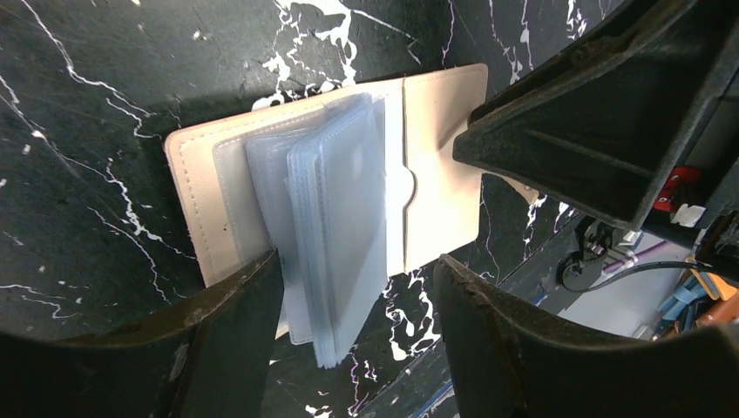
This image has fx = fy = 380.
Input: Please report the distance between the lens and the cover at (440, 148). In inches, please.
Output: It's about 7.5 in away.
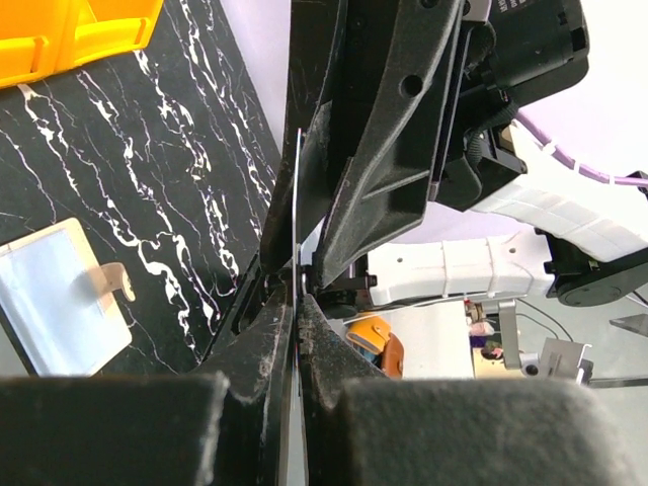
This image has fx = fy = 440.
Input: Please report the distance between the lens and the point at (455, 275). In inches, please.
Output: It's about 19.1 in away.
